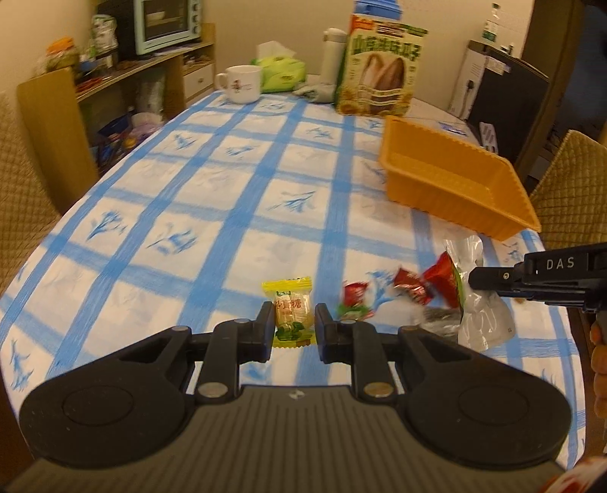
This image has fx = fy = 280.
camera range to the toaster oven at pixel x=166, y=25 ... 891 millimeters
measured depth of the sunflower-seed box at pixel x=379, y=68 ... 528 millimeters
extra depth of the spot at x=485, y=110 over the empty orange tray at pixel x=455, y=178 ... 340 millimeters
Distance (the toaster oven at pixel x=166, y=25, the empty orange tray at pixel x=455, y=178) ... 1289 millimeters
distance from camera to the yellow-wrapped candy at pixel x=291, y=311 ... 139 millimeters
the spot at x=359, y=336 range from camera ... 89 millimeters
the spot at x=299, y=206 camera depth ... 369 millimeters
